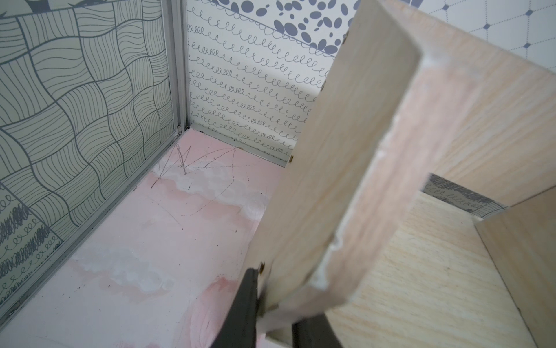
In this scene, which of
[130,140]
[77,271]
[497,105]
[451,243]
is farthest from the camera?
[130,140]

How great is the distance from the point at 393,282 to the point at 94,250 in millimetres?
397

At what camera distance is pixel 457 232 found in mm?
190

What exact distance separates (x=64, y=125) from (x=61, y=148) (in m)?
0.03

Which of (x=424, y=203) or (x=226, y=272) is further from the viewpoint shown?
(x=226, y=272)

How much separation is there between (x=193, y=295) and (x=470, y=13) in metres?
0.57

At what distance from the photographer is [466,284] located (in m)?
0.15

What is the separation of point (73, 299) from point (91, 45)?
319mm

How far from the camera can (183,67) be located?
0.43 m

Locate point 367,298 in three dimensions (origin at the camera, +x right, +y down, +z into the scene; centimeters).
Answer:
(6.2, 8.0, 12.9)

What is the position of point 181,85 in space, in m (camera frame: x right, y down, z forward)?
(-0.215, -0.183, 0.450)

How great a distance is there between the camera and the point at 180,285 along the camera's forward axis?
0.985ft

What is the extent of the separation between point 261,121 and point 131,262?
366mm

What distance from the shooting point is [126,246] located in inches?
12.30

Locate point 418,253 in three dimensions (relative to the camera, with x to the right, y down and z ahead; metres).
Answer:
(0.121, 0.065, 0.164)

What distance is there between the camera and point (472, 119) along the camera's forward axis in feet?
0.47

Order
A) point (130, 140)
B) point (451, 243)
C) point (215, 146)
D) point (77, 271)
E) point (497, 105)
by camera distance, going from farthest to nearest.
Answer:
point (215, 146) → point (130, 140) → point (77, 271) → point (451, 243) → point (497, 105)

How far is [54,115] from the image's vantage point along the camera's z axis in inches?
9.70

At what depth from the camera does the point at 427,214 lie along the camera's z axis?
196 millimetres

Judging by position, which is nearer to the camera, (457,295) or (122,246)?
(457,295)

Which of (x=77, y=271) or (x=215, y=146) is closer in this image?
(x=77, y=271)

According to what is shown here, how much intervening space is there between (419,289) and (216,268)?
286 millimetres

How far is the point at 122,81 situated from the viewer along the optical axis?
0.33 meters
